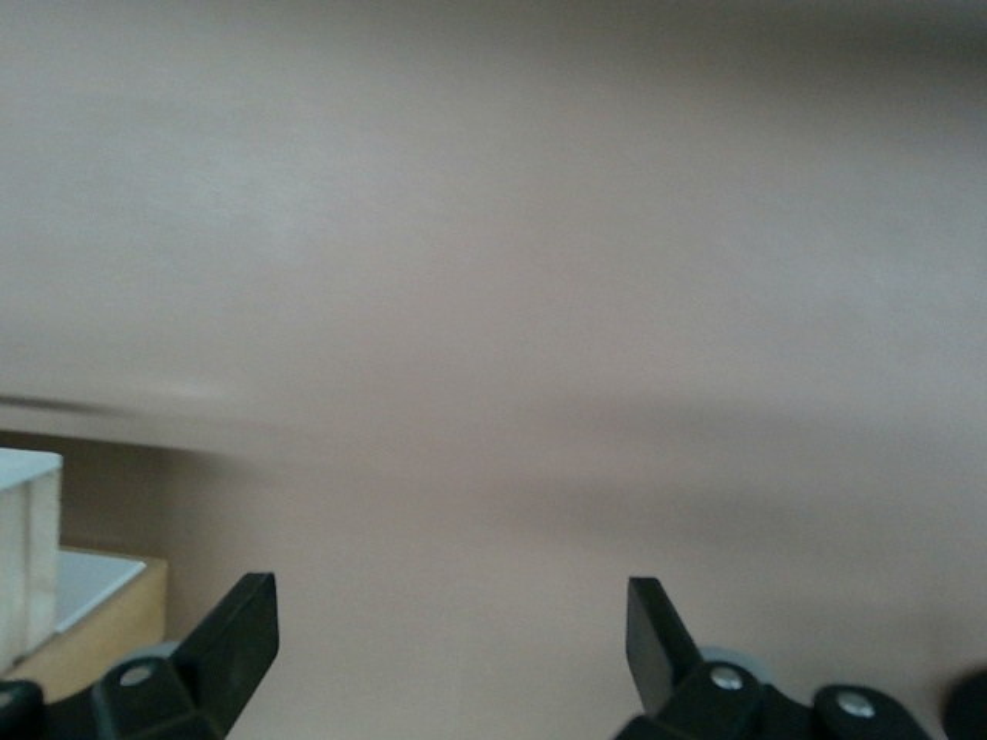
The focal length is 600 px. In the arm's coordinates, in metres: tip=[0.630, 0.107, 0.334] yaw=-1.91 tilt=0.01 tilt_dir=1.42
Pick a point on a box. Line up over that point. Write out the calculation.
Box: pixel (28, 474)
Going straight down, the gripper lands at: (486, 397)
Offset right in the image ≈ -0.276 m
Offset up in the image ≈ -0.022 m
Image right, in the arm's axes = (cos(yaw), sin(yaw)) = (cos(-1.91), sin(-1.91)) = (-0.333, -0.943)
Image up, in the arm's axes = (-sin(yaw), cos(yaw)) = (0.943, -0.333)
Move = offset right × image right + offset up × image up = -0.276 × (-0.333, -0.943) + (-0.022) × (0.943, -0.333) = (0.071, 0.268) m
Goal = tip + move = (0.630, 0.107) + (0.071, 0.268) = (0.701, 0.375) m
Distance to move = √(0.071² + 0.268²) = 0.277 m
Lined up before moving (within 0.02 m)? 0.277 ≥ 0.02, so no
